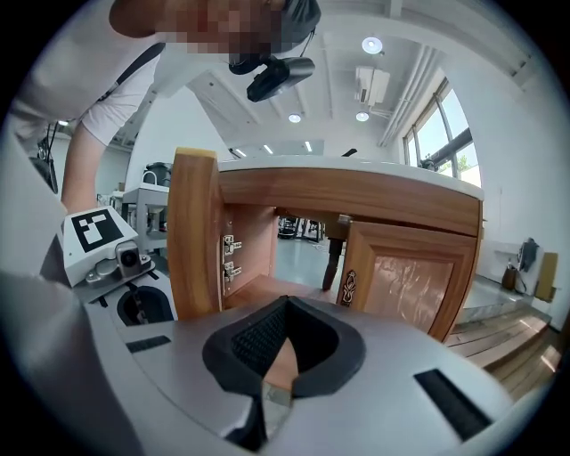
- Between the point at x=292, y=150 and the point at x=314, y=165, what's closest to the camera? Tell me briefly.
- The point at x=314, y=165 is closest.
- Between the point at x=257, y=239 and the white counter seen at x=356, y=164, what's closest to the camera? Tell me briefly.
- The white counter seen at x=356, y=164 is closest.
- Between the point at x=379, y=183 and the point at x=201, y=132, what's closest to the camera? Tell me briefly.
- The point at x=379, y=183 is closest.
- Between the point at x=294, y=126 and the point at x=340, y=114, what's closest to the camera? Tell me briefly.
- The point at x=340, y=114 is closest.
